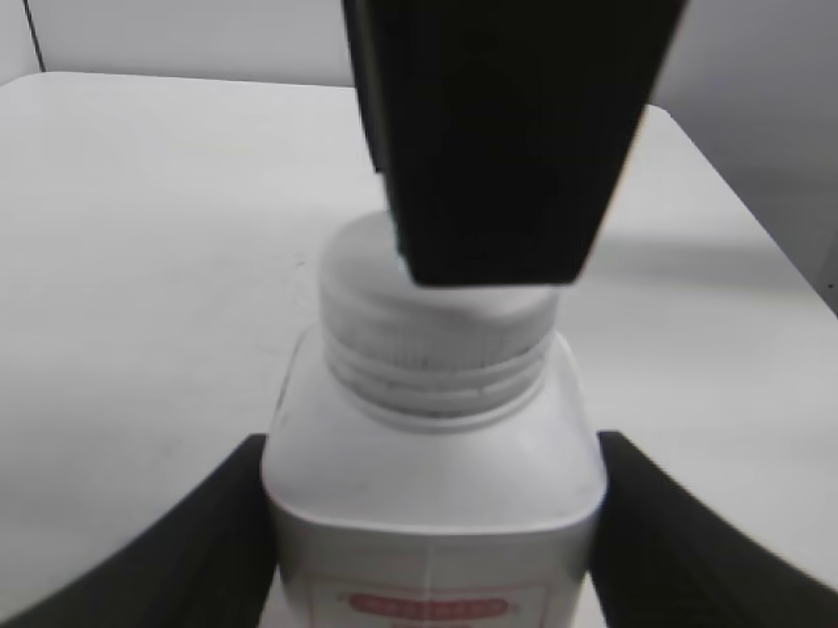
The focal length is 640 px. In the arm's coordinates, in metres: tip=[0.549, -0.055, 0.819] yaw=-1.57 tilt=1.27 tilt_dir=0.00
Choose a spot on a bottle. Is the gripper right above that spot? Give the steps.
Bottle: at (432, 497)
Where the gripper would land: (433, 482)
Gap right in the picture ≈ 0.000 m
Gap up in the picture ≈ -0.017 m
Picture right, in the arm's axes = (cos(yaw), sin(yaw)) = (cos(-1.57), sin(-1.57)) = (0.001, -1.000)
Picture up, in the arm's axes = (-sin(yaw), cos(yaw)) = (1.000, 0.001)
Move = gap right × picture right + gap up × picture up = 0.000 × (0.001, -1.000) + (-0.017) × (1.000, 0.001) = (-0.017, 0.000) m
Target = tip + move = (0.549, -0.055) + (-0.017, 0.000) = (0.532, -0.055) m
Distance to move = √((-0.017)² + 0.000²) = 0.017 m
Lined up (within 0.02 m)? 0.017 < 0.02, so yes
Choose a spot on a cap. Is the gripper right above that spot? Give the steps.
Cap: at (432, 329)
Where the gripper would land: (433, 482)
Gap right in the picture ≈ -0.001 m
Gap up in the picture ≈ -0.007 m, after correcting for the viewing angle (in raw pixels, the point is above the landing spot)
Picture right, in the arm's axes = (cos(yaw), sin(yaw)) = (cos(-1.57), sin(-1.57)) = (0.001, -1.000)
Picture up, in the arm's axes = (-sin(yaw), cos(yaw)) = (1.000, 0.001)
Move = gap right × picture right + gap up × picture up = -0.001 × (0.001, -1.000) + (-0.007) × (1.000, 0.001) = (-0.007, 0.001) m
Target = tip + move = (0.549, -0.055) + (-0.007, 0.001) = (0.542, -0.054) m
Distance to move = √((-0.007)² + 0.001²) = 0.007 m
Lined up (within 0.02 m)? 0.007 < 0.02, so yes
